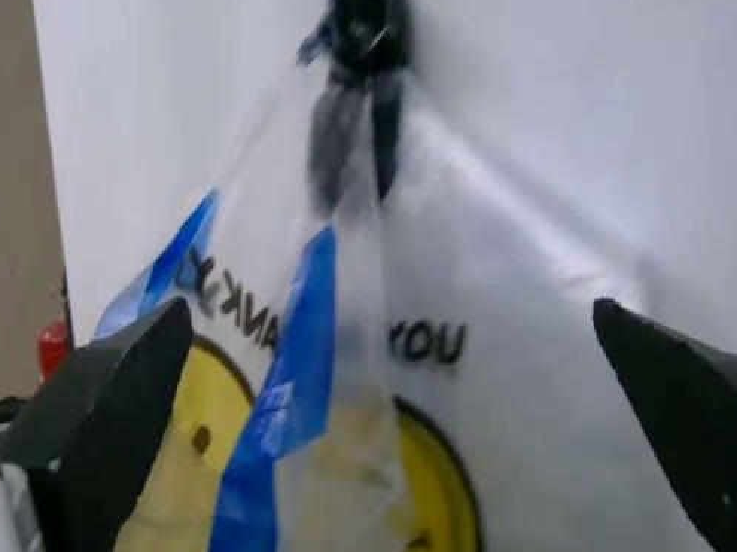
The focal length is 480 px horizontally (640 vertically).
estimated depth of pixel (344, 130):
29 centimetres
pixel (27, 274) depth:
186 centimetres
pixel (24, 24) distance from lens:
186 centimetres
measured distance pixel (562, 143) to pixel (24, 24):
230 centimetres
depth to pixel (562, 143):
24 centimetres
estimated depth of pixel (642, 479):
21 centimetres
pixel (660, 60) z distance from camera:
21 centimetres
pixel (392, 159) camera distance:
28 centimetres
